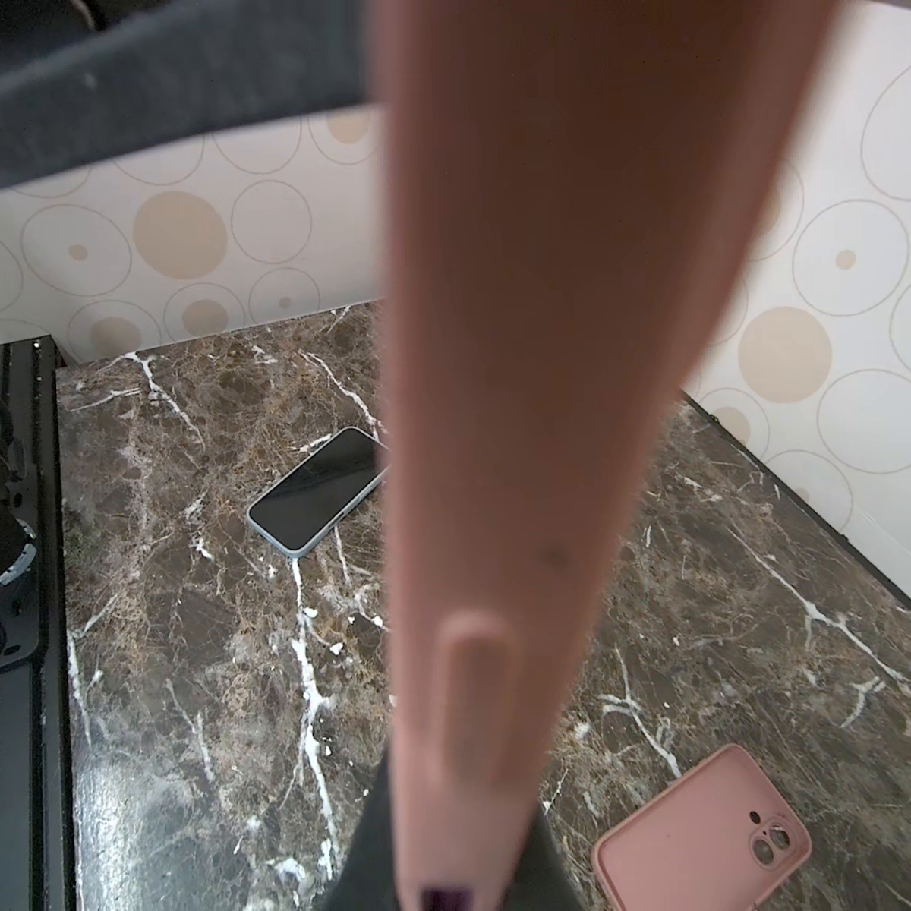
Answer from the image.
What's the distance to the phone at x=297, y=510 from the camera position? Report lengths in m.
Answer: 0.499 metres, roughly.
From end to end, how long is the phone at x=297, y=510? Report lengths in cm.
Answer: Probably 14.9 centimetres.
